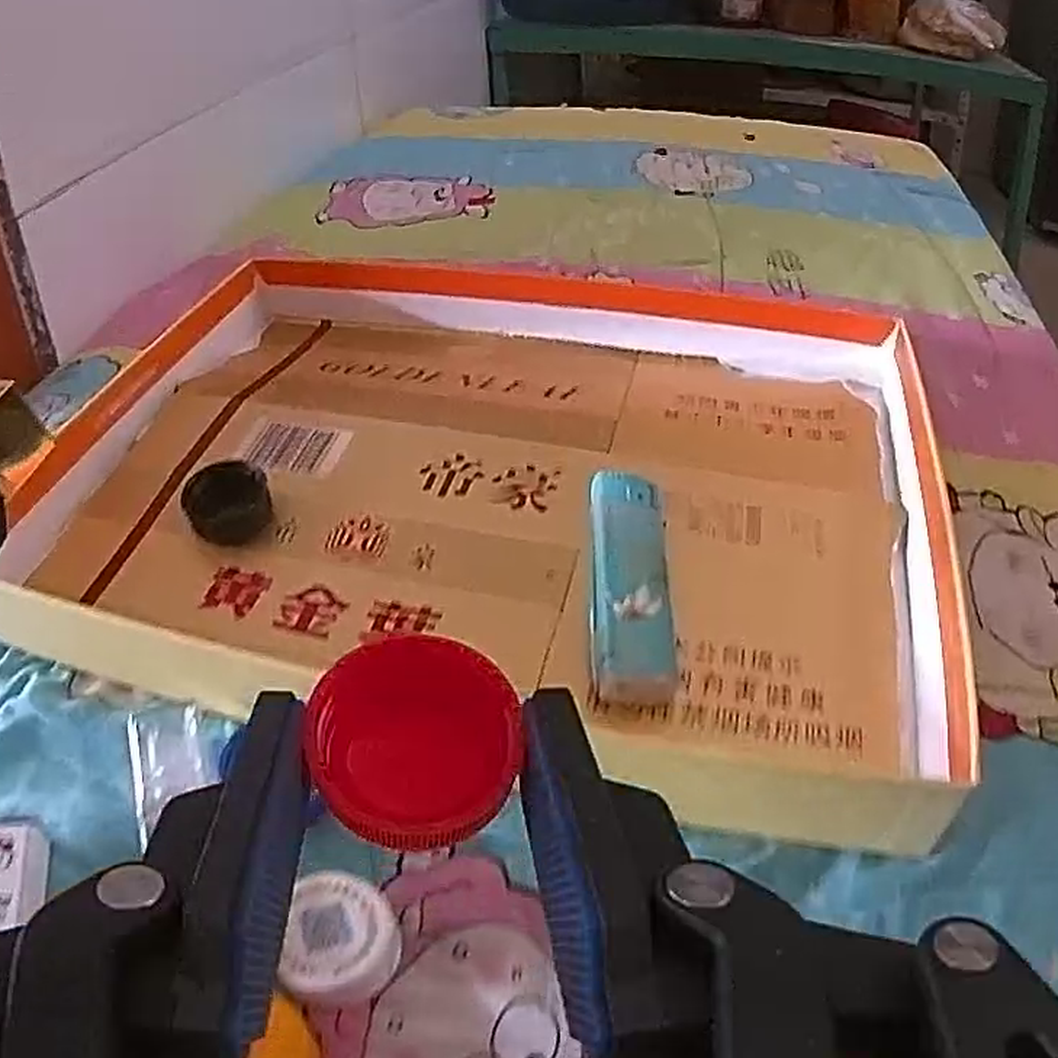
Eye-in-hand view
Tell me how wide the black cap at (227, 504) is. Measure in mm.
31 mm

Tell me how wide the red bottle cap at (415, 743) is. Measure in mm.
31 mm

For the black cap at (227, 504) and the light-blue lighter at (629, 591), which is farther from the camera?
The black cap

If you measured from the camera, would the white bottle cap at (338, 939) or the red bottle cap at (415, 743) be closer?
The red bottle cap

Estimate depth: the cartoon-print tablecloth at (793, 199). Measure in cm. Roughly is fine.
54 cm

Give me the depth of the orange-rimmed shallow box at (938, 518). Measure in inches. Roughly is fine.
9 in

